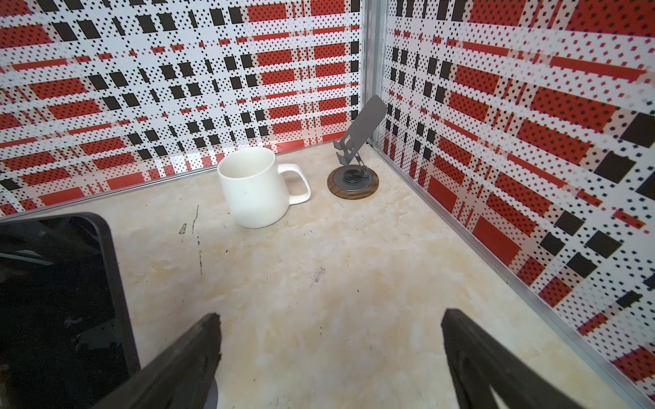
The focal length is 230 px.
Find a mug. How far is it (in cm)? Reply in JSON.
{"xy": [256, 192], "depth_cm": 31.0}
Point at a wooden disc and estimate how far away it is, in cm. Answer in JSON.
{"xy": [342, 193], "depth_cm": 39.1}
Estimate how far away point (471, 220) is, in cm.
37.8
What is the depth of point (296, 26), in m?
0.440
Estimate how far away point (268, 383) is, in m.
0.211
